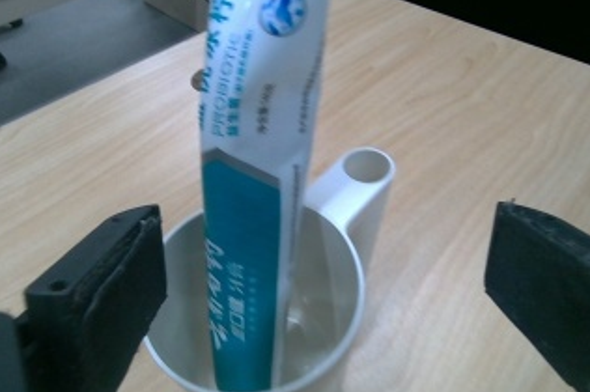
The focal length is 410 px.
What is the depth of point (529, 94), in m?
0.347
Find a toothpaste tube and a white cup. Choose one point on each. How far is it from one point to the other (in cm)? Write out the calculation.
Toothpaste tube: at (267, 12), depth ~ 10.3 cm
White cup: at (348, 193), depth ~ 15.5 cm
Gap across the image ~ 5.3 cm
Depth gap = 15.5 - 10.3 = 5.2 cm
Distance = sqrt(gap across the image**2 + depth gap**2) = sqrt(5.3**2 + 5.2**2) = 7.4 cm
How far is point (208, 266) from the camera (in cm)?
14.2
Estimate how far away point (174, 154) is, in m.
0.322
